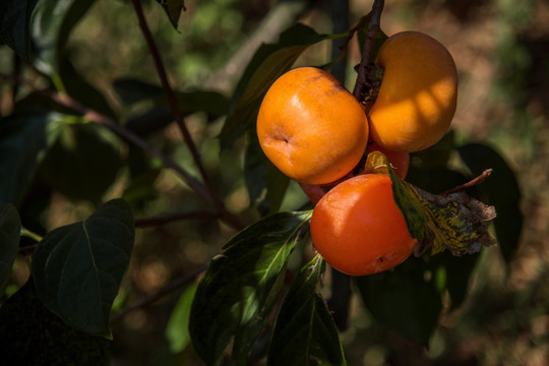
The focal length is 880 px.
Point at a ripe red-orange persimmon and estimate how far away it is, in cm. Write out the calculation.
Pixel: (311, 126)
Opposite edges: (281, 76), (342, 176)
Apparent span = √((342 - 281)² + (176 - 76)²) = 117 px
Actual span ≈ 6.3 cm
Distance from the camera = focal length × actual span / apparent span = 880 × 6.3 / 117 = 47.4 cm
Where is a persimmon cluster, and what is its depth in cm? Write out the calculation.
Pixel: (351, 133)
Opposite edges: (322, 255), (404, 32)
Apparent span = √((404 - 322)² + (255 - 32)²) = 238 px
Actual span ≈ 12.7 cm
Distance from the camera = focal length × actual span / apparent span = 880 × 12.7 / 238 = 47.0 cm
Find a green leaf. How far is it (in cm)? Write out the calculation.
Pixel: (85, 266)
Opposite edges: (63, 320), (114, 199)
Apparent span = √((114 - 63)² + (320 - 199)²) = 131 px
Actual span ≈ 7.5 cm
Distance from the camera = focal length × actual span / apparent span = 880 × 7.5 / 131 = 50.4 cm
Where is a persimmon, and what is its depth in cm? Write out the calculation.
Pixel: (413, 93)
Opposite edges: (405, 150), (422, 34)
Apparent span = √((422 - 405)² + (150 - 34)²) = 117 px
Actual span ≈ 6.4 cm
Distance from the camera = focal length × actual span / apparent span = 880 × 6.4 / 117 = 48.1 cm
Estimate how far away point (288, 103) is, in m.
0.47
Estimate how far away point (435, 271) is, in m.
0.68
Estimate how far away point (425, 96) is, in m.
0.47
